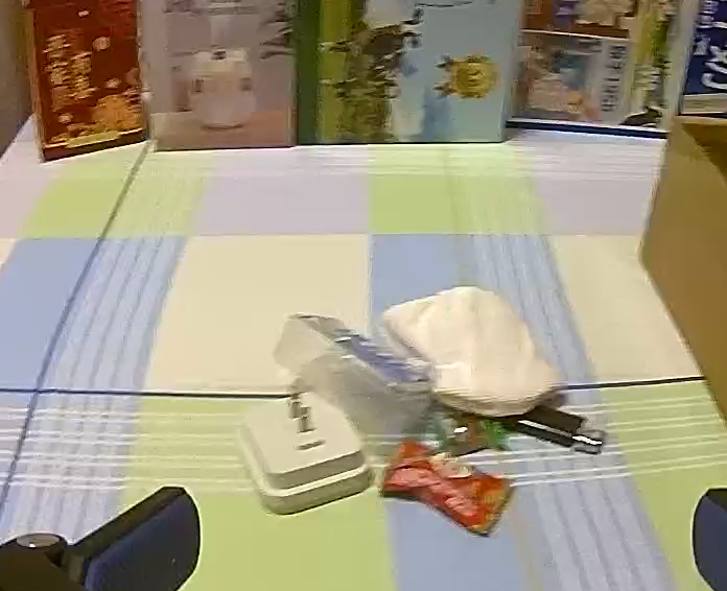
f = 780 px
Seen from the camera, the red sweet wrapper at (448, 482) lies at a depth of 41.4 centimeters.
Looking through the camera, the white cloth at (471, 347) is about 46.1 centimeters away.
The z-distance from the camera to the checked tablecloth at (281, 261) is 59.1 centimeters.
As far as I can tell, the flat white case at (304, 462) is 40.7 centimeters from the camera.
In camera coordinates, pixel (123, 125) has a depth of 71.4 centimeters.
The distance between the lens and the black stick at (558, 423) is 45.9 centimeters.
